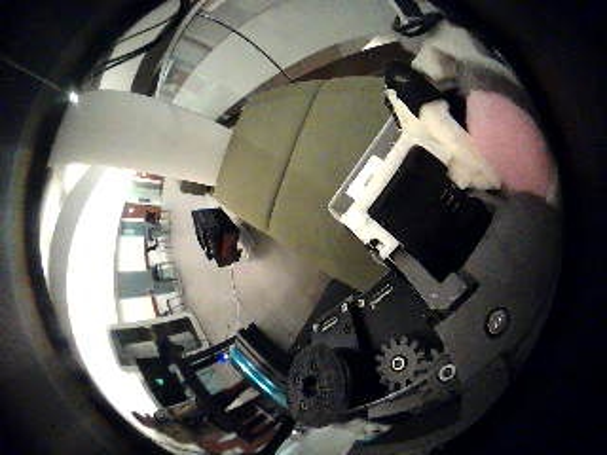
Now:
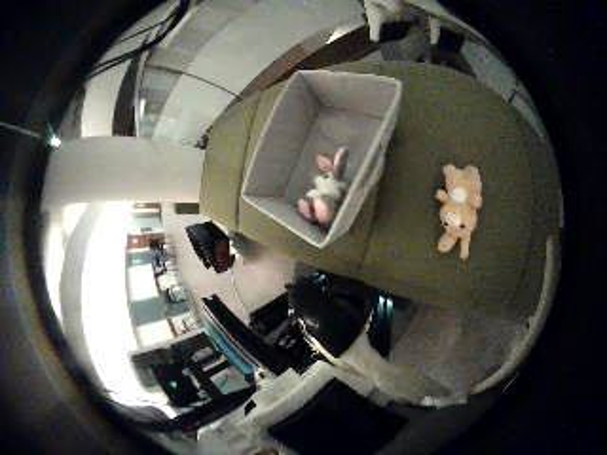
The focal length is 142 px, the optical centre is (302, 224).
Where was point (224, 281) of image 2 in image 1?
[222, 272]
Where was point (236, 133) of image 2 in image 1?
[281, 117]
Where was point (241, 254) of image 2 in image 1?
[249, 249]
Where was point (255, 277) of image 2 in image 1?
[259, 276]
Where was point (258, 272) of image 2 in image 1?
[264, 270]
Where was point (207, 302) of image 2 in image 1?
[246, 336]
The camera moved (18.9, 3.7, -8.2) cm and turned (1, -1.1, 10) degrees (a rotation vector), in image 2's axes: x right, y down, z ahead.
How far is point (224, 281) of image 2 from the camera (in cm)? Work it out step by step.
In image 1: (222, 272)
Lens distortion: too large to triangulate
Estimated depth ≈ 175.0 cm
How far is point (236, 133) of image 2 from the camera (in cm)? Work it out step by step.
In image 1: (281, 117)
Lens distortion: too large to triangulate
Estimated depth ≈ 63.9 cm
